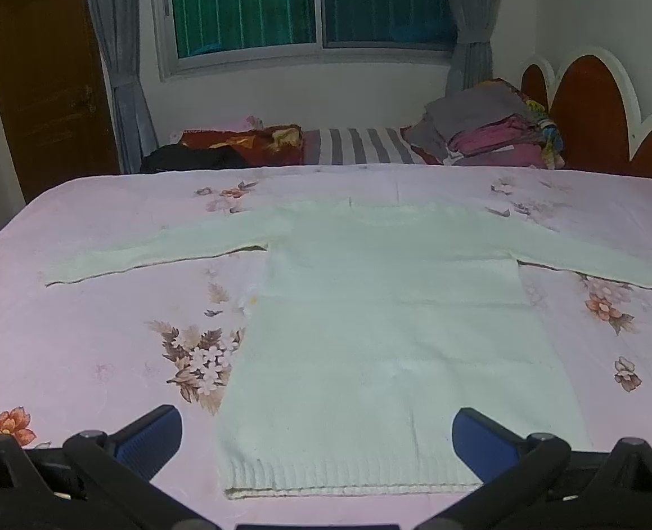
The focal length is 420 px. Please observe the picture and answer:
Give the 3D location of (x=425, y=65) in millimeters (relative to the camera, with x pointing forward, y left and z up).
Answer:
(2074, -540, 1104)

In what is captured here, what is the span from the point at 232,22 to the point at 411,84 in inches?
40.75

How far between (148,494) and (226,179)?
33.39 inches

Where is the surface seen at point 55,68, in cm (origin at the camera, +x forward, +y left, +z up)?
(190.4, 157.5, 121.4)

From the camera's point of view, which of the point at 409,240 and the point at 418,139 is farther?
the point at 418,139

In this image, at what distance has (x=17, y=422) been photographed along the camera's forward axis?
1.097 ft

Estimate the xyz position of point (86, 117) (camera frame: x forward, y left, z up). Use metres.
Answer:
(2.084, 1.403, 0.909)

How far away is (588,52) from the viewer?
134.6cm

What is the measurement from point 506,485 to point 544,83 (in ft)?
7.34

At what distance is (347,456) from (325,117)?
2131 millimetres

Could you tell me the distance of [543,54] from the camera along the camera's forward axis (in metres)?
1.85

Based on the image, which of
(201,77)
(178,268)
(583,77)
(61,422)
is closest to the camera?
(61,422)

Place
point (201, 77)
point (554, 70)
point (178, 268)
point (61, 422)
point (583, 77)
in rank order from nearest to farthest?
point (61, 422), point (178, 268), point (583, 77), point (554, 70), point (201, 77)

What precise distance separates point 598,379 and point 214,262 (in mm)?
534

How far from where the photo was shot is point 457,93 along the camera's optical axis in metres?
1.93

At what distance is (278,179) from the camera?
85.2 centimetres

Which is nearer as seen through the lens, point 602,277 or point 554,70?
point 602,277

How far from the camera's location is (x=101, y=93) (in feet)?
6.63

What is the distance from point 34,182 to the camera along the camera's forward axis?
2.26 metres

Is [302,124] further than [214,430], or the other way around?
[302,124]

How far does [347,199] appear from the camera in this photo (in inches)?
30.03

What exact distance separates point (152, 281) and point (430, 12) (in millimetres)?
2145

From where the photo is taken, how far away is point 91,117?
2085mm
